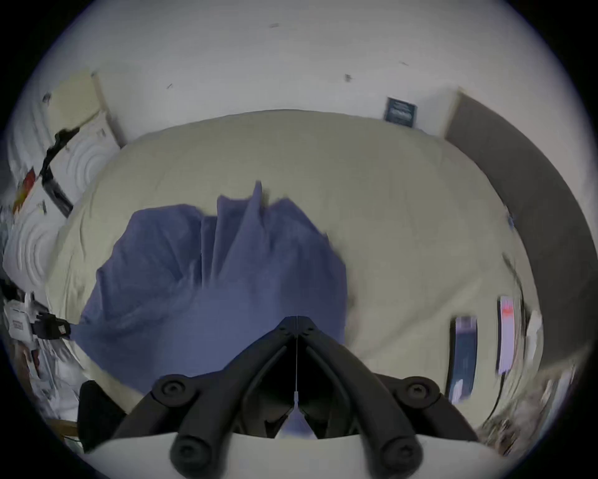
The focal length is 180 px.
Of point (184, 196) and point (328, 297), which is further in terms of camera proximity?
point (184, 196)

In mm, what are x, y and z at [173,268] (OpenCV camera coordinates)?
(-213, 49, 249)

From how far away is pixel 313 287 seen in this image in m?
0.23

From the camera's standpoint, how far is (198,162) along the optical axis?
43.5 centimetres

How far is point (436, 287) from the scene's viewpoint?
0.778ft

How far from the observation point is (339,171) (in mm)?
391

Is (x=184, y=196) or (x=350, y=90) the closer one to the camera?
(x=184, y=196)

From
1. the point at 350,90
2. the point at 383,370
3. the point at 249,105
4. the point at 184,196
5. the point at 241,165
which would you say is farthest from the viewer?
the point at 249,105

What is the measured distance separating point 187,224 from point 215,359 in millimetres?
238

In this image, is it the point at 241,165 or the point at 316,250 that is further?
the point at 241,165

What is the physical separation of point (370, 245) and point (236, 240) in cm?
21.9

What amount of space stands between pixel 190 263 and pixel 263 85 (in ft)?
2.95

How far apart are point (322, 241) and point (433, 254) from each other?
0.22 m

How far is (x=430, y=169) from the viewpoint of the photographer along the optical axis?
41.9 cm

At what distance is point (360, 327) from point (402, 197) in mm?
287

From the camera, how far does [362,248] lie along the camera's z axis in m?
0.28

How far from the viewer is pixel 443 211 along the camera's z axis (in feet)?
1.06

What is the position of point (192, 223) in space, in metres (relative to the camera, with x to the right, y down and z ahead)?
(-0.200, -0.030, 0.291)

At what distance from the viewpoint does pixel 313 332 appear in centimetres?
8.5

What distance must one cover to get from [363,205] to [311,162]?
17.8 cm

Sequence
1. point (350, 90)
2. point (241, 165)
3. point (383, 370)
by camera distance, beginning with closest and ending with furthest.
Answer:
1. point (383, 370)
2. point (241, 165)
3. point (350, 90)

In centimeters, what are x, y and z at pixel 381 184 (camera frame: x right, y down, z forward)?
(18.8, -12.8, 36.7)

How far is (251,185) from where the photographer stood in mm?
363
